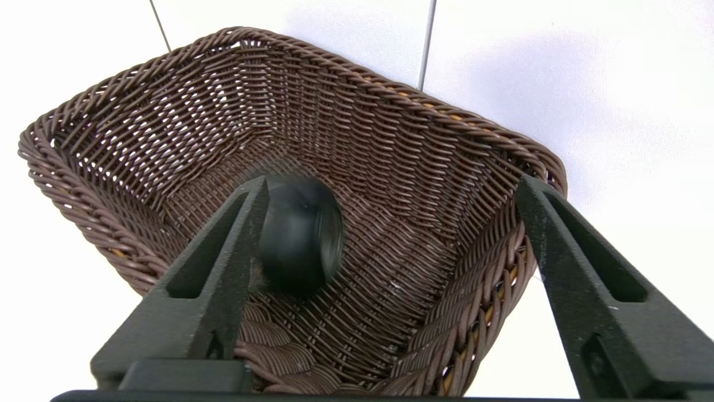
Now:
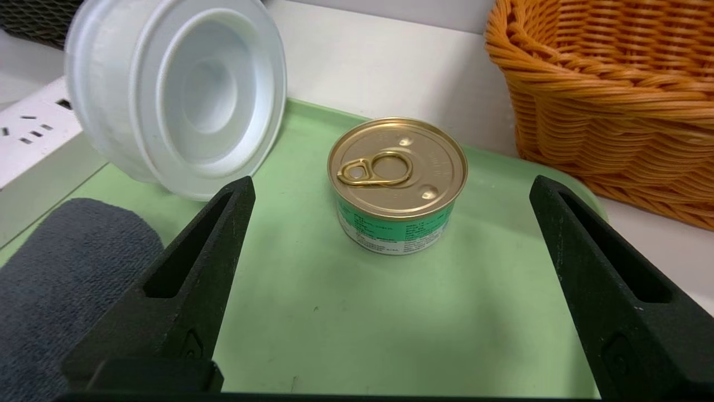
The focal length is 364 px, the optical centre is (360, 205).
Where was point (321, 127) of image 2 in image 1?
out of view
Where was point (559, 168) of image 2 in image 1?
out of view
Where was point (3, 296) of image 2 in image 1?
out of view
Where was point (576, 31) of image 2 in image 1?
out of view
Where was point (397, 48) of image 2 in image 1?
out of view
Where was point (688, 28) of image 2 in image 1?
out of view
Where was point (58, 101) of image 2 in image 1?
out of view
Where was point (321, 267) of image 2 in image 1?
out of view
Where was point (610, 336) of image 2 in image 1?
on the gripper
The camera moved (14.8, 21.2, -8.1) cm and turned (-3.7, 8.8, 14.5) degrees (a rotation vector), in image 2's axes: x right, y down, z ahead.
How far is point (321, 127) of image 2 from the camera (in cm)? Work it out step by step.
Match in image 1: out of view, so can't triangulate
Depth ≈ 26.4 cm
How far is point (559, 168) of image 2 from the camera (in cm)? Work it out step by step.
Match in image 1: out of view, so can't triangulate
Depth ≈ 20.7 cm
